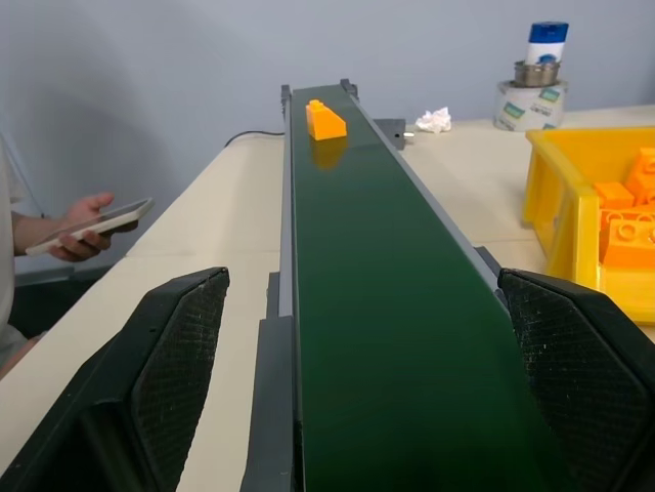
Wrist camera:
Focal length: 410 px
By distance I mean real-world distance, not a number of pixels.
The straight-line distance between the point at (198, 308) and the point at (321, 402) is 5.3 cm.
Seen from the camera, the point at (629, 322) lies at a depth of 6.9 cm.
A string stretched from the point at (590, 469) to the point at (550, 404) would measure 1.4 cm.
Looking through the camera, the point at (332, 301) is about 16.0 cm away.
